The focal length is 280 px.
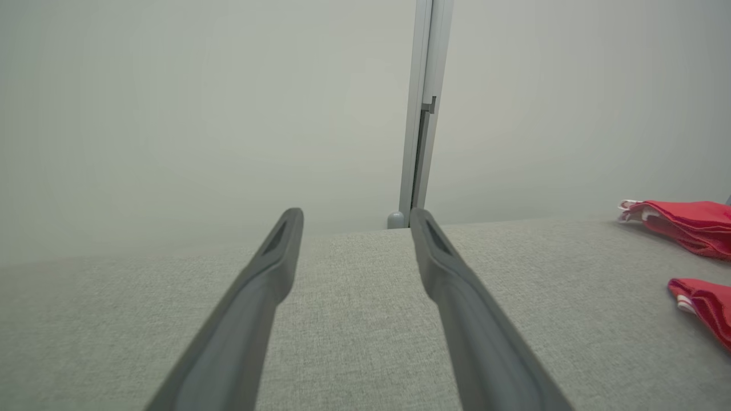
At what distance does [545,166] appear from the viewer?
68.8 cm

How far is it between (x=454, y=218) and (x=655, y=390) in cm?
55.5

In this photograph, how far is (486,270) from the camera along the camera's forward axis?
0.915ft

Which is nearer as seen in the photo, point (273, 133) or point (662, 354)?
point (662, 354)

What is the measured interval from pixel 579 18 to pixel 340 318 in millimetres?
730

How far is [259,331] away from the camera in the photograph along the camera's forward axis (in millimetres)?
64

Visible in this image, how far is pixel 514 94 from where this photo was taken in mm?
598

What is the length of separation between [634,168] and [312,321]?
3.109 ft

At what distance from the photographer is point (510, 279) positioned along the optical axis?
0.263 meters

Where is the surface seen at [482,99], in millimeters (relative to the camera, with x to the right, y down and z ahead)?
(252, -209, 594)

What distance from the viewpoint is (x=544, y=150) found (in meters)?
0.669

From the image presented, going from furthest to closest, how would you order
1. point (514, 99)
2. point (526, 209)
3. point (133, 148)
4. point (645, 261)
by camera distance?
point (526, 209), point (514, 99), point (133, 148), point (645, 261)

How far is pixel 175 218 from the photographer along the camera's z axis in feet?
1.965

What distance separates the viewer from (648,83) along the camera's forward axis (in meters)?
0.631

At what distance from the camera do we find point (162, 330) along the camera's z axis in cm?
20.9

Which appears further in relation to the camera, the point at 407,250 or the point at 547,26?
the point at 547,26

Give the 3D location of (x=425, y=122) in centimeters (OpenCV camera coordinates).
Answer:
(13.3, -16.3, 60.9)

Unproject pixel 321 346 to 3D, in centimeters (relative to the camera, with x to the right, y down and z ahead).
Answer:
(-3.0, 10.6, 19.6)

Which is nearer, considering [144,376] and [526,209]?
[144,376]

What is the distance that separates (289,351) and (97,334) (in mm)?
154

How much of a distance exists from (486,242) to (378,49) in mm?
402

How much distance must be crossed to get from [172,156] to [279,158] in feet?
0.676

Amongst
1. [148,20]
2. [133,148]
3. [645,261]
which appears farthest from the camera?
[133,148]
